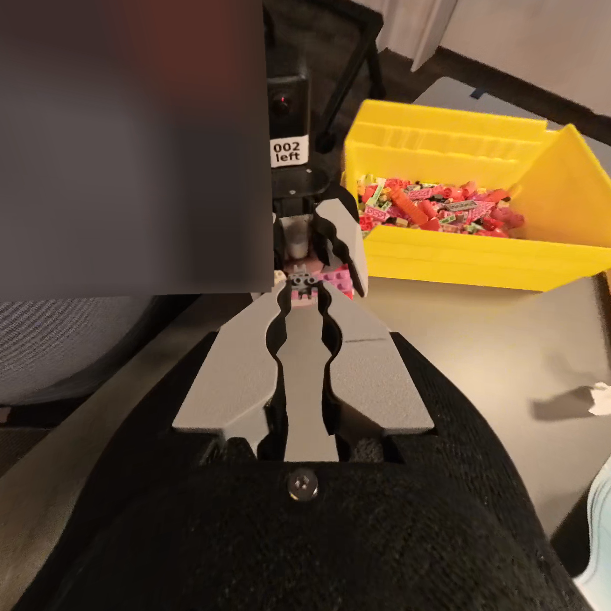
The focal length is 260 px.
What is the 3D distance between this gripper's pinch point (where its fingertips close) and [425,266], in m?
0.203

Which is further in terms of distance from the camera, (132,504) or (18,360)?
(18,360)

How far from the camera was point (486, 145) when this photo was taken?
14.24 inches

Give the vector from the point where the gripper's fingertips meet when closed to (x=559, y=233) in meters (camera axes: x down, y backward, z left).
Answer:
(-0.080, -0.179, -0.330)

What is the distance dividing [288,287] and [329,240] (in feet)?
0.324

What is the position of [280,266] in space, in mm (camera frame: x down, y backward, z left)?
(-36, -236, 23)

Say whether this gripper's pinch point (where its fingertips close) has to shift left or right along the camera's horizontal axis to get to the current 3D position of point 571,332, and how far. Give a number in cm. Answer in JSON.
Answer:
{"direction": "right", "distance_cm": 33.4}

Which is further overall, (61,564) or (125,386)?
(125,386)

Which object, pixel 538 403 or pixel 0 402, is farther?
pixel 538 403

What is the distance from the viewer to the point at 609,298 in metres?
0.348

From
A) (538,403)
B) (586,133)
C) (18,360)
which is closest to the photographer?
(18,360)

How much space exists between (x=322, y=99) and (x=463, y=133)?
5.898 feet

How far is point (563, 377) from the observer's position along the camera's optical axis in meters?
0.295

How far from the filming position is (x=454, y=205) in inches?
14.90

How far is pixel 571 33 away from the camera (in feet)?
5.735

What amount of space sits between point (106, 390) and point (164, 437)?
0.832ft

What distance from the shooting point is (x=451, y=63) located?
2.125 meters

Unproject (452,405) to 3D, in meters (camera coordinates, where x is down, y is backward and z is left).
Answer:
(0.027, -0.069, -0.040)

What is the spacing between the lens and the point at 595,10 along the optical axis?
5.372 ft

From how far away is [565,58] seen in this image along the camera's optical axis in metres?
1.836

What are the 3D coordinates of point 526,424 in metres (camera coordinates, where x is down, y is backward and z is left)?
(0.125, -0.271, -0.234)

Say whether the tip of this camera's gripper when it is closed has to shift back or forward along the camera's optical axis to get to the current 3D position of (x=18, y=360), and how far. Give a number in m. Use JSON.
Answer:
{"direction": "forward", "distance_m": 0.031}

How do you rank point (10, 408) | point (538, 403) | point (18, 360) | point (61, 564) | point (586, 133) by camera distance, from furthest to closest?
point (586, 133), point (10, 408), point (538, 403), point (18, 360), point (61, 564)

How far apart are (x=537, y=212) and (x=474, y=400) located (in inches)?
11.49

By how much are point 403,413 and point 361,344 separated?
0.028 meters

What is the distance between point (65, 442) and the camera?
9.09 inches
